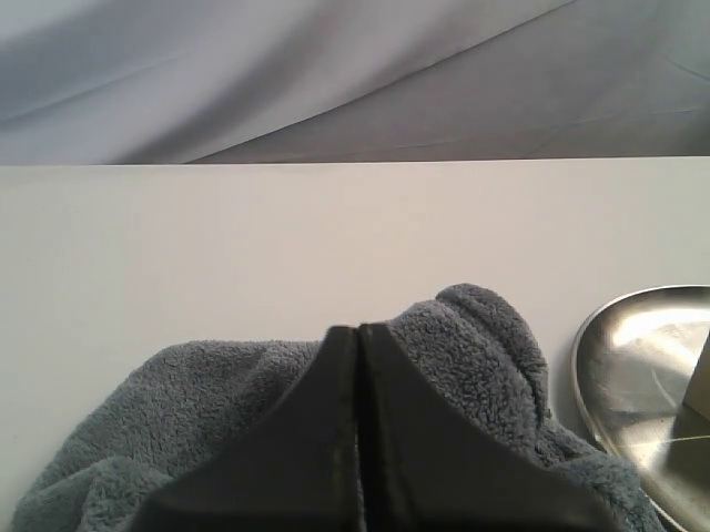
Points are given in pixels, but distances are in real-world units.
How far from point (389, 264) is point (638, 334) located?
0.20m

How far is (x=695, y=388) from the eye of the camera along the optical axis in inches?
13.15

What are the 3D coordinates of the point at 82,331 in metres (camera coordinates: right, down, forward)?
(-0.207, 0.070, 0.423)

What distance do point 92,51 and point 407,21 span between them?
572 mm

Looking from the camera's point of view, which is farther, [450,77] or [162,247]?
[450,77]

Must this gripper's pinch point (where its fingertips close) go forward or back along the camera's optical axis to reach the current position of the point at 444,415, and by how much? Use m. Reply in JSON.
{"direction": "back", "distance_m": 0.041}

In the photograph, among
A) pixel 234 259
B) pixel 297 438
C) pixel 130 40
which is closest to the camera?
pixel 297 438

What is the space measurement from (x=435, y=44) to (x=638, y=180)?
521 millimetres

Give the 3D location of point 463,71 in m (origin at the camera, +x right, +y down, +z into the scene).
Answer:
(0.211, -0.326, 1.050)

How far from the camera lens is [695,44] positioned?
40.43 inches

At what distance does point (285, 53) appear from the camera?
101.2cm

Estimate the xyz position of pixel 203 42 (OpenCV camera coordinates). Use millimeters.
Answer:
(-270, -360, 995)

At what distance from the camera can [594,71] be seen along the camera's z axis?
105.7 centimetres

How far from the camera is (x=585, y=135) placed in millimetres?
1116

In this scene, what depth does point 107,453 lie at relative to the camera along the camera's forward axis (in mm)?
266

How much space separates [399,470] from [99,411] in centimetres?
27.0

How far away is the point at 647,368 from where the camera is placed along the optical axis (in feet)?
1.19

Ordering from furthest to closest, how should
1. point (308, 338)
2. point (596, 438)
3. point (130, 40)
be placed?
point (130, 40) > point (308, 338) > point (596, 438)

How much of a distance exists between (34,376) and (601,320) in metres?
0.40

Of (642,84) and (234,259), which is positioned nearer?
(234,259)

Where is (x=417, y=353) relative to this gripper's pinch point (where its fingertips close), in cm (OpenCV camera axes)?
(2.6, 1.6, 11.5)

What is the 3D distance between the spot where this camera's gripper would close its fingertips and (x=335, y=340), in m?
0.02

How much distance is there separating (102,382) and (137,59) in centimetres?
79.6

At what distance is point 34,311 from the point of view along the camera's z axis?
17.61 inches

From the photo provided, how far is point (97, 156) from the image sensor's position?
1109mm

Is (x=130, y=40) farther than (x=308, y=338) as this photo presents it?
Yes

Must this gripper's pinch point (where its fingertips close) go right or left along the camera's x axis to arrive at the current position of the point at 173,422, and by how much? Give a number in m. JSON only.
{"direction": "left", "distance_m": 0.091}
